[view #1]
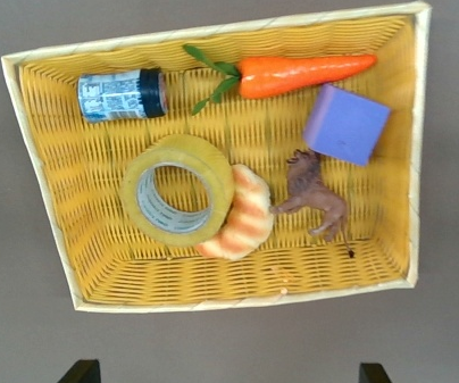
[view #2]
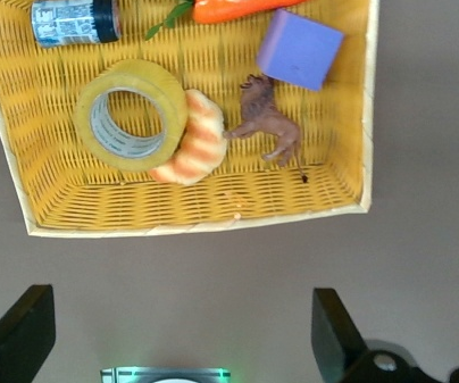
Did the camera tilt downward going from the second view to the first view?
no

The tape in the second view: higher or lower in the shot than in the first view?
higher

